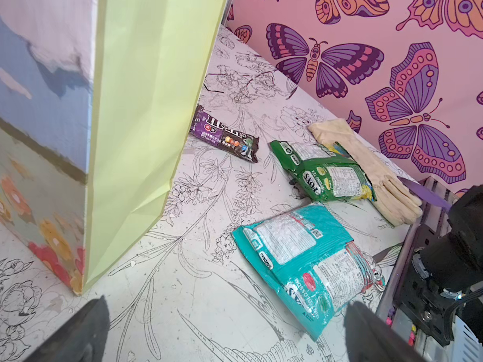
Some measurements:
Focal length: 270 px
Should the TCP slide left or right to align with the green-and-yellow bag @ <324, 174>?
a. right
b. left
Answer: a.
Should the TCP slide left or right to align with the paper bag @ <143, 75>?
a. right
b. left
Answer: b.
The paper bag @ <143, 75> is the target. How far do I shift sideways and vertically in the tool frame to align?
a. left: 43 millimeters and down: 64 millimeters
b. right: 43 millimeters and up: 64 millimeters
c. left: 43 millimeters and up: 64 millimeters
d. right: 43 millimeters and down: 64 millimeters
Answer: c.
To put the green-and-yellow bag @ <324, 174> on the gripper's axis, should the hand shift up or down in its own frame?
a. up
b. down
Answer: b.
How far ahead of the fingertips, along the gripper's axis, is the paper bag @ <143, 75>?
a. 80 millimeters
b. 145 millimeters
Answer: a.
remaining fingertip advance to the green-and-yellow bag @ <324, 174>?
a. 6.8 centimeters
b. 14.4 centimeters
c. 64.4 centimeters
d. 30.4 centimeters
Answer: d.
